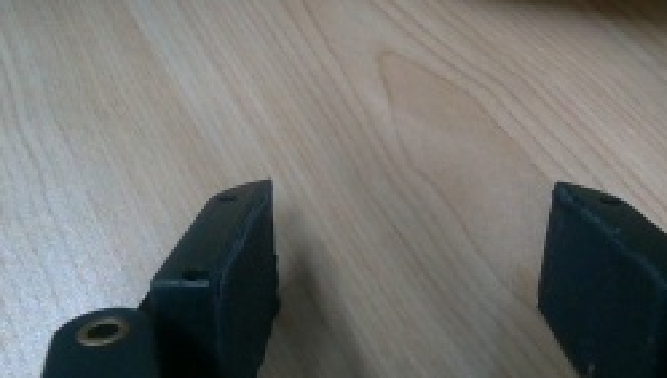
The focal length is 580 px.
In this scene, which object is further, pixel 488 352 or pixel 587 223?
pixel 488 352

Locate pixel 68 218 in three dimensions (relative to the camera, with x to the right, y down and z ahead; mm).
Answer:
(-53, 6, 119)

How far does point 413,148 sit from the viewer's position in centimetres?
12.5

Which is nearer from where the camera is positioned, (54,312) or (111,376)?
(111,376)

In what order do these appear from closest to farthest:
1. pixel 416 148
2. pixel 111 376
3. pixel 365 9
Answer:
pixel 111 376
pixel 416 148
pixel 365 9

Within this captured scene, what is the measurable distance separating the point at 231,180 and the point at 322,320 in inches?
1.41

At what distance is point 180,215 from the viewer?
11.8 cm

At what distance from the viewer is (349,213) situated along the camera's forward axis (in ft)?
0.384

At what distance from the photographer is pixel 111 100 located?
0.441 feet

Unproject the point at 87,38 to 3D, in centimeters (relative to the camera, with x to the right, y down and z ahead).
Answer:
(-6.0, -3.7, 14.5)

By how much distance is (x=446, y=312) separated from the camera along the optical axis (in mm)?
106

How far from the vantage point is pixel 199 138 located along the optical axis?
0.420 feet

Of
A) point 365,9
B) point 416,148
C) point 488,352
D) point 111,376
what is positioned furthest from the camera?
point 365,9

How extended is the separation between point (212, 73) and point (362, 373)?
7.7 centimetres

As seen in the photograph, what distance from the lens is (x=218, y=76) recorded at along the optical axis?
13.7 cm

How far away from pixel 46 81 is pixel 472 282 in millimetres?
106

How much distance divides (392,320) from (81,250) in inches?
2.43

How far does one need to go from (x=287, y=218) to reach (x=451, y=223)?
0.033 metres

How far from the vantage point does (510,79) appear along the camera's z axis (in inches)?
5.29

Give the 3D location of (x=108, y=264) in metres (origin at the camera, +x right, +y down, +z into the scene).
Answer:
(-0.043, 0.015, 0.113)

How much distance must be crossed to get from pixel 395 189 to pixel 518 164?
0.027 m

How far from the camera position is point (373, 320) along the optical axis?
0.105 m

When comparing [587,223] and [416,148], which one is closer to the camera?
[587,223]
